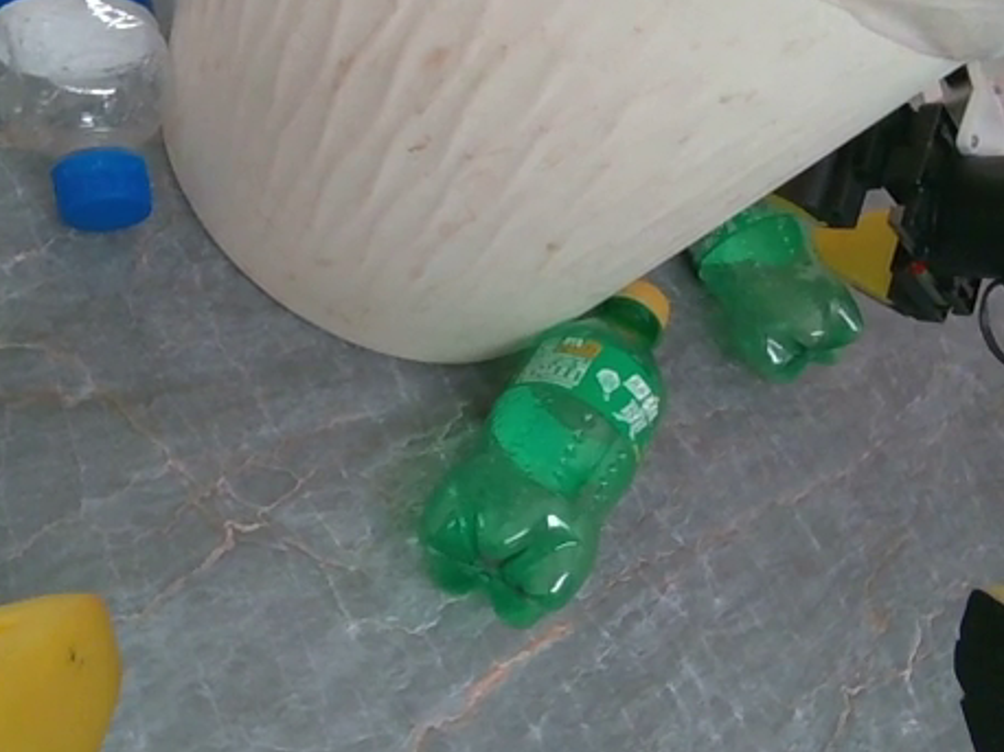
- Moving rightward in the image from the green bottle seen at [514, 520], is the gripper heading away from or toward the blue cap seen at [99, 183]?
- Away from
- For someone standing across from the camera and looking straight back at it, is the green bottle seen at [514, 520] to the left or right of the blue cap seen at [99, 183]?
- Left
